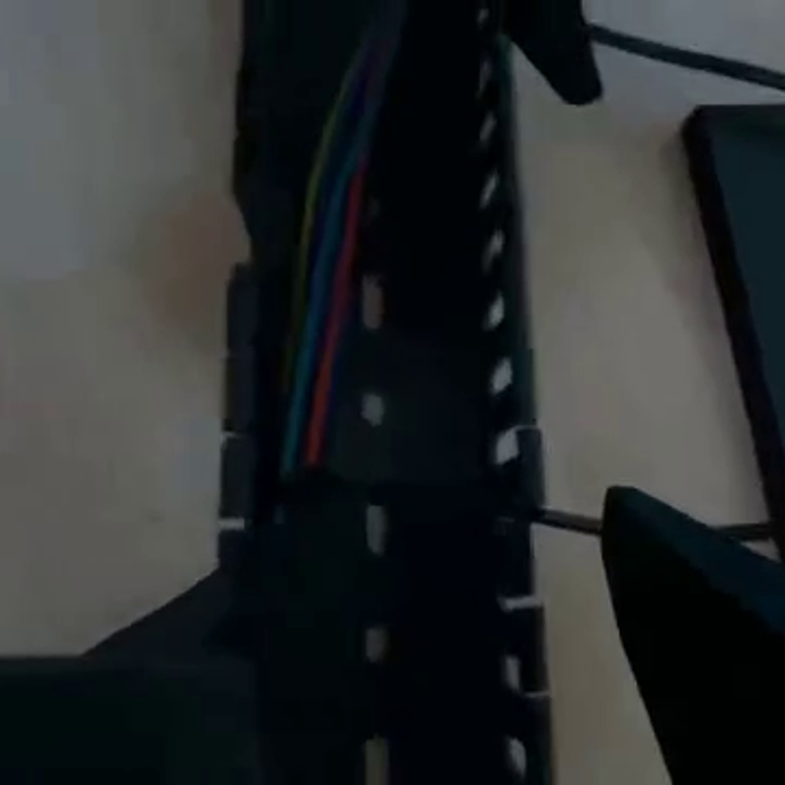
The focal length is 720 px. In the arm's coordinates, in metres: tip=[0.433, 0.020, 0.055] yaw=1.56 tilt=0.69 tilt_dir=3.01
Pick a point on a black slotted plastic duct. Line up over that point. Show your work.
Black slotted plastic duct: at (421, 548)
Going straight down, the gripper lands at: (447, 549)
Gap right in the picture ≈ -0.005 m
Gap up in the picture ≈ 0.000 m
Picture right, in the arm's axes = (cos(yaw), sin(yaw)) = (cos(1.56), sin(1.56)) = (0.011, 1.000)
Picture up, in the arm's axes = (-sin(yaw), cos(yaw)) = (-1.000, 0.011)
Move = gap right · picture right + gap up · picture up = -0.005 · (0.011, 1.000) + 0.000 · (-1.000, 0.011) = (0.000, -0.005) m
New position = tip + move = (0.433, 0.020) + (0.000, -0.005) = (0.433, 0.015) m
Length of the move = √(0.000² + (-0.005)²) = 0.005 m
Lined up to begin with (within 0.02 m)? 0.005 < 0.02, so yes
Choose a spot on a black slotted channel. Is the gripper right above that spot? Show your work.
Black slotted channel: at (432, 439)
Going straight down, the gripper lands at: (447, 549)
Gap right in the picture ≈ -0.003 m
Gap up in the picture ≈ 0.023 m
Picture right, in the arm's axes = (cos(yaw), sin(yaw)) = (cos(1.56), sin(1.56)) = (0.011, 1.000)
Picture up, in the arm's axes = (-sin(yaw), cos(yaw)) = (-1.000, 0.011)
Move = gap right · picture right + gap up · picture up = -0.003 · (0.011, 1.000) + 0.023 · (-1.000, 0.011) = (-0.023, -0.003) m
New position = tip + move = (0.433, 0.020) + (-0.023, -0.003) = (0.410, 0.017) m
Length of the move = √((-0.023)² + (-0.003)²) = 0.023 m
Lined up (within 0.02 m)? 0.023 ≥ 0.02, so no
